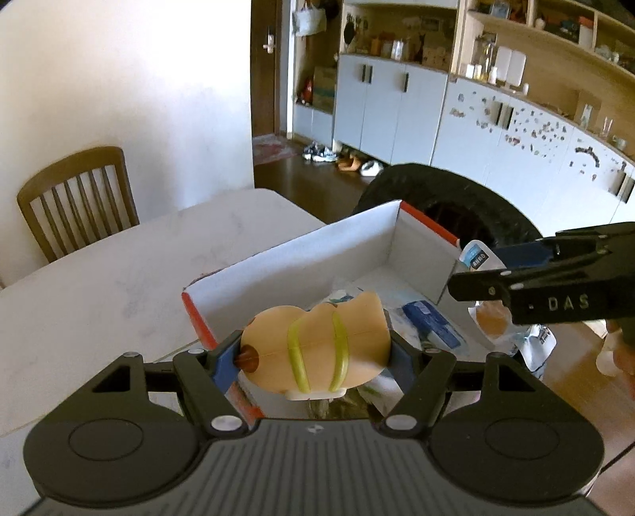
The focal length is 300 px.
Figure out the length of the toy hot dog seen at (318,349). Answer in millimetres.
approx. 66 millimetres
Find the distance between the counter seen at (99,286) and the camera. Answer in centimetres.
approx. 37.0 centimetres
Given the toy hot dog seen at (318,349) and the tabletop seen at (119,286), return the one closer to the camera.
the toy hot dog
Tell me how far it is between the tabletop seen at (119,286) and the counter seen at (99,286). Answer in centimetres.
approx. 4.0 centimetres
